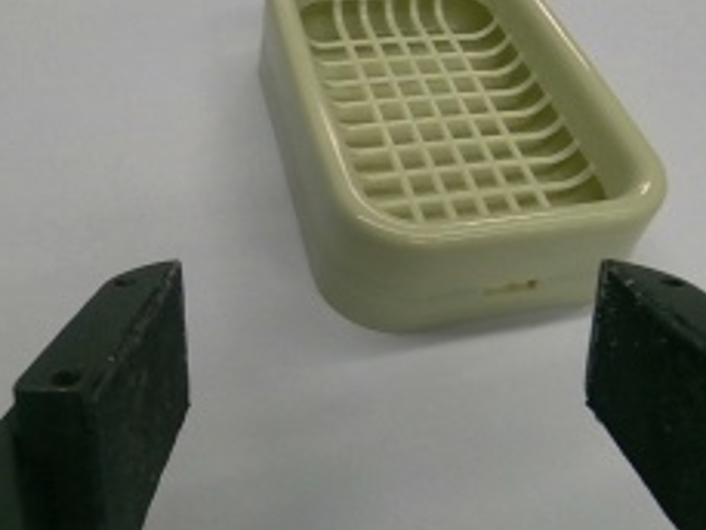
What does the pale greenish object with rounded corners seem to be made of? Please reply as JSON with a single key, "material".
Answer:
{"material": "plastic"}
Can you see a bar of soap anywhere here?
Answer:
No, there isn't one in view.
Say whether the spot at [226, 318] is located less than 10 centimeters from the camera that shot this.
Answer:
no
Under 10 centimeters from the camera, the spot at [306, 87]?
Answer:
no
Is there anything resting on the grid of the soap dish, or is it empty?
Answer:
The soap dish is empty.
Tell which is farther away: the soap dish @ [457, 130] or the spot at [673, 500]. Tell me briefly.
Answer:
The soap dish @ [457, 130], I'd say.
